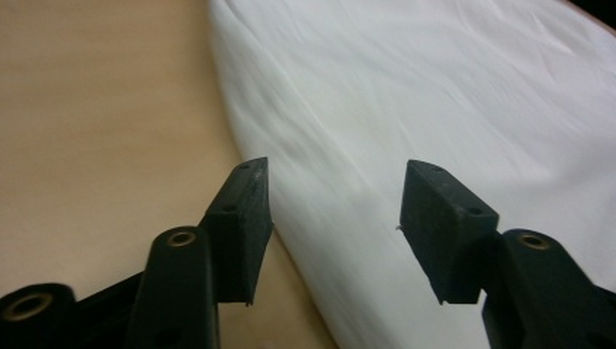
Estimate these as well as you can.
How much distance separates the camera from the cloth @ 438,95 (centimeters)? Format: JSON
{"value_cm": 26.6}
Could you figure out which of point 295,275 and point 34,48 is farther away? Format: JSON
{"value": "point 34,48"}
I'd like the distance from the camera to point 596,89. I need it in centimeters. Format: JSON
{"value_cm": 31.8}
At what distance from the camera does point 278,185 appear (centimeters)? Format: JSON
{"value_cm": 18.2}
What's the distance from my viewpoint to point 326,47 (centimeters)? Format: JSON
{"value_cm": 27.0}
